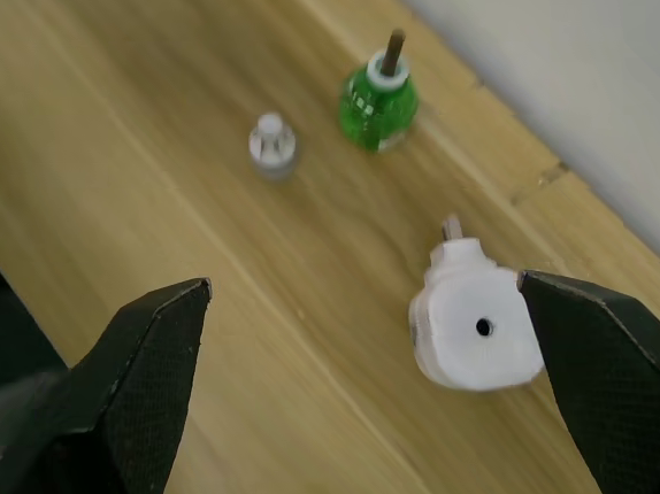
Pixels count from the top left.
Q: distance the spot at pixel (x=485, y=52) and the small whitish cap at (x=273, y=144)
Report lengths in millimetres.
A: 156
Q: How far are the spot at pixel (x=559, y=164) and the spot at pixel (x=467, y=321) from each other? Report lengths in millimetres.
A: 135
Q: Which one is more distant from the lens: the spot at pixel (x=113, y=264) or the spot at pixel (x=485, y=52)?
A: spot at pixel (x=485, y=52)
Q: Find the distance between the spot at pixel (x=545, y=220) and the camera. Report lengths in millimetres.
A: 271
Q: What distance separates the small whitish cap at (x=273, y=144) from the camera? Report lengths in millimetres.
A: 245
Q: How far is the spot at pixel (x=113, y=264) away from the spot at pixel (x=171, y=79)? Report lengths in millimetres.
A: 115
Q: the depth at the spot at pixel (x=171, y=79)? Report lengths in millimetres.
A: 268
